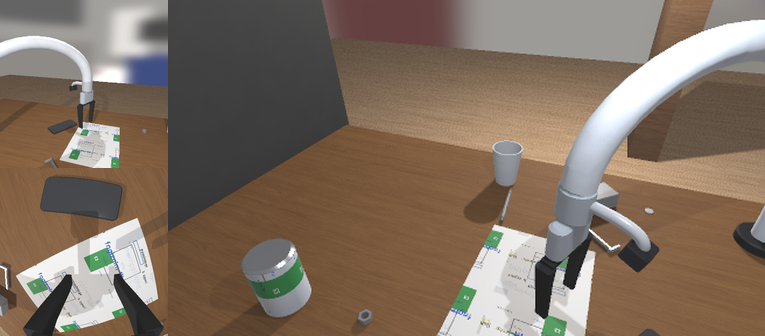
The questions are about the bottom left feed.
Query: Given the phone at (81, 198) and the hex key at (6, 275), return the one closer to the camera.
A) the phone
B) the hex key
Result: A) the phone
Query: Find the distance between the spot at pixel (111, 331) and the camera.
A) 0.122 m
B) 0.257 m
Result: B) 0.257 m
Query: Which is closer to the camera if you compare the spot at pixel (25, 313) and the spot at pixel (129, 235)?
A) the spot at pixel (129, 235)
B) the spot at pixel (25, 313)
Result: A) the spot at pixel (129, 235)
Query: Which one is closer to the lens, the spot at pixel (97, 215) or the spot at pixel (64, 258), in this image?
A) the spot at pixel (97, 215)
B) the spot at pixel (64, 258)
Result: A) the spot at pixel (97, 215)
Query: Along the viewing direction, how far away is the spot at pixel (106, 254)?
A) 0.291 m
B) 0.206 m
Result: B) 0.206 m
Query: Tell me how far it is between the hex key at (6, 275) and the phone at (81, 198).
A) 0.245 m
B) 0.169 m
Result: A) 0.245 m
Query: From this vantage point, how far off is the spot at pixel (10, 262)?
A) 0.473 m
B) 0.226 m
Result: B) 0.226 m
